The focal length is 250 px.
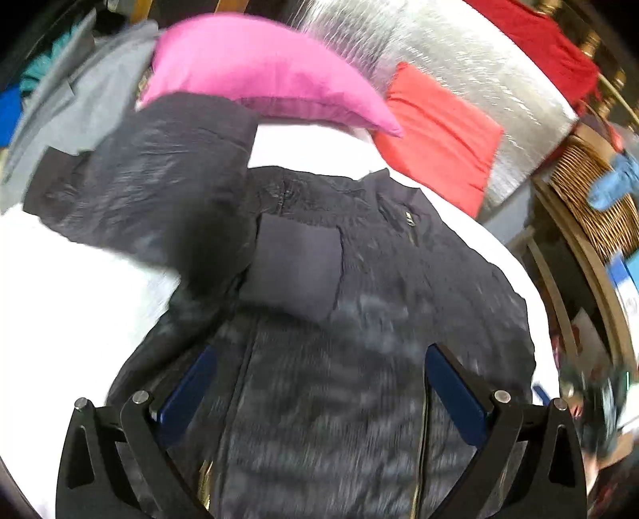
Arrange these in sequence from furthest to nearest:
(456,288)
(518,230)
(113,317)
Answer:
1. (518,230)
2. (456,288)
3. (113,317)

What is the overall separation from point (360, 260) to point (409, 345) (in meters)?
0.113

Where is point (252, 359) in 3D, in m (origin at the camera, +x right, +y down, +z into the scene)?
(-0.053, 0.068, 0.182)

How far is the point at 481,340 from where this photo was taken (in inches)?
11.10

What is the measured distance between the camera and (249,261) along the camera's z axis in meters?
0.214

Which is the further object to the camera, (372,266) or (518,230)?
(518,230)

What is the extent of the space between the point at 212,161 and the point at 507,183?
976mm

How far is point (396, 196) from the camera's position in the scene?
1.368 ft

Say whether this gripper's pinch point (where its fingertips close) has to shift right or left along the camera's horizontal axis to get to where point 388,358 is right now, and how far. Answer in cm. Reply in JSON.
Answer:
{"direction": "right", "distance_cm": 6.8}

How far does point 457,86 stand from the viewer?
1.654 ft

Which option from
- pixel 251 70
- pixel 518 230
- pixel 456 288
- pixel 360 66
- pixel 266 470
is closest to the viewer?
pixel 266 470

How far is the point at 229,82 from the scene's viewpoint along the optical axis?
192 mm

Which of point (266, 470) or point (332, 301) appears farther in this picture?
point (332, 301)

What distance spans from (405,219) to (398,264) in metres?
0.112

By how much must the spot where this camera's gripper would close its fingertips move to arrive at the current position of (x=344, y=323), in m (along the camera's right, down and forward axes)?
(0.024, 0.013, 0.102)

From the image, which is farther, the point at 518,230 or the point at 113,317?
the point at 518,230

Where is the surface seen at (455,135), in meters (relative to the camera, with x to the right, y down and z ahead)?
(0.390, -0.394, 0.541)

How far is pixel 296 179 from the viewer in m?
0.333

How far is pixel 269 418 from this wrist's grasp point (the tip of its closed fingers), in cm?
8.9

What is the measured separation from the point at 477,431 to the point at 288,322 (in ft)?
0.583

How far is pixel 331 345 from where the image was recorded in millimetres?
214

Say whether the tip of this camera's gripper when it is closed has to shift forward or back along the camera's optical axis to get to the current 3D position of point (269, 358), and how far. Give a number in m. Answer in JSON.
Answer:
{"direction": "forward", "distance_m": 0.058}

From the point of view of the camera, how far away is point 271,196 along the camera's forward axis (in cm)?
29.1

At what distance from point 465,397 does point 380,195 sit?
0.369 m

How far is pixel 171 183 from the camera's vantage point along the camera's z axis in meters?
0.139

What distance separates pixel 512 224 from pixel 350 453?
44.82 inches

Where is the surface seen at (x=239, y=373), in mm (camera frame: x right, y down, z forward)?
(-62, 77, 171)
